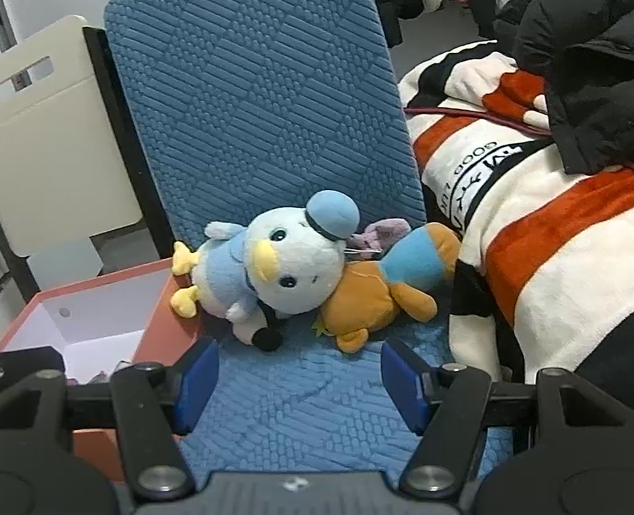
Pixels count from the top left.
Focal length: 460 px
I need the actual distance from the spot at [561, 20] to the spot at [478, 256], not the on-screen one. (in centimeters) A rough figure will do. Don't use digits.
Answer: Forty centimetres
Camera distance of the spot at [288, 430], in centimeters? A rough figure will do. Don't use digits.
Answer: Forty-eight centimetres
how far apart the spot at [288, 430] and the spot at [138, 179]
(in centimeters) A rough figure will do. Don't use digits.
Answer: Forty centimetres
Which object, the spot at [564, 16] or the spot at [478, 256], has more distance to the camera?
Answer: The spot at [564, 16]
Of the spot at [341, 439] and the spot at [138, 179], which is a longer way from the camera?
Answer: The spot at [138, 179]
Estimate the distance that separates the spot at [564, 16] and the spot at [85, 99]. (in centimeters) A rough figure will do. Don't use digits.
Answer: Seventy-one centimetres
